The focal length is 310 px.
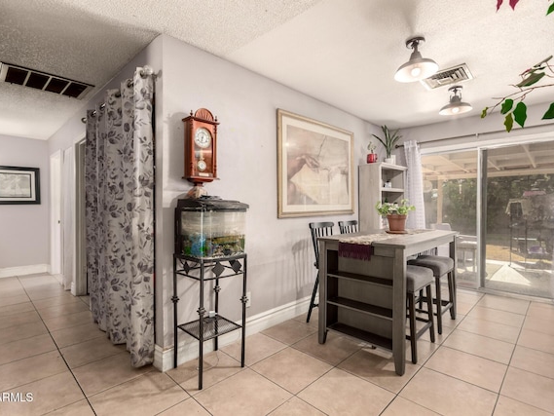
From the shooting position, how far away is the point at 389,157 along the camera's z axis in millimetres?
4579

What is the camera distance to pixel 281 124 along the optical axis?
3.11 m

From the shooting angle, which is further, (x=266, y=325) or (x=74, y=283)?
(x=74, y=283)

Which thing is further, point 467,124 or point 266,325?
point 467,124

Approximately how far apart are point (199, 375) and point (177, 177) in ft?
4.59

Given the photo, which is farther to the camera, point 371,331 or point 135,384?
point 371,331

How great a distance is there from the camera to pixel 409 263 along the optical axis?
9.43 ft

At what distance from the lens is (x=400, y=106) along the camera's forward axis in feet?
12.8

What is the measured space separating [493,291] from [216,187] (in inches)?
156

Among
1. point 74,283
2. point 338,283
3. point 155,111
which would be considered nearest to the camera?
point 155,111

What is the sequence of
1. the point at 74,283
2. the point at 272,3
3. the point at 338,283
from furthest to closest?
the point at 74,283, the point at 338,283, the point at 272,3

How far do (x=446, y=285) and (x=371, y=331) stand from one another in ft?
8.38

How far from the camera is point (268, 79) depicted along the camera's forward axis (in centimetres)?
302

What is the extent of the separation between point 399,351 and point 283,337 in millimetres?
1020

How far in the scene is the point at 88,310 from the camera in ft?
11.3

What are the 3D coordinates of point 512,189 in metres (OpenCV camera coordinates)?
(3.14, -0.25, 4.09)

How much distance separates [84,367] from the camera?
88.7 inches

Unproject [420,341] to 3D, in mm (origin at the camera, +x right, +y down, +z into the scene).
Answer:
(1257, 1172, 2692)

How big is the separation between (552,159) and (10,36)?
5.70m

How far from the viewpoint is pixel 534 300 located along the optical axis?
12.5 ft

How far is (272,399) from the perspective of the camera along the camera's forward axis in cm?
190

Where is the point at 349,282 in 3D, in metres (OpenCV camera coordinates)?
(0.63, 0.65, 2.67)

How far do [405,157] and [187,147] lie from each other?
12.5ft
